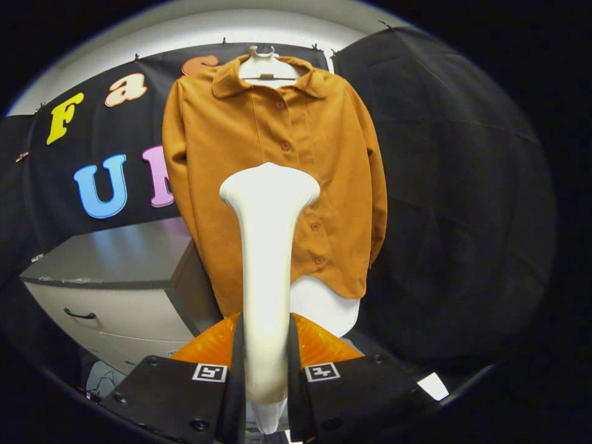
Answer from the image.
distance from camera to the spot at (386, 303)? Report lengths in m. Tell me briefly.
The distance between the lens and the spot at (386, 303) is 0.869 metres.

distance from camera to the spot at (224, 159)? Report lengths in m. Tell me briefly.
The distance between the lens and the spot at (224, 159) is 0.322 metres.

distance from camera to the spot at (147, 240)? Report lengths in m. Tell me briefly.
The distance between the lens and the spot at (147, 240) is 0.327 metres.

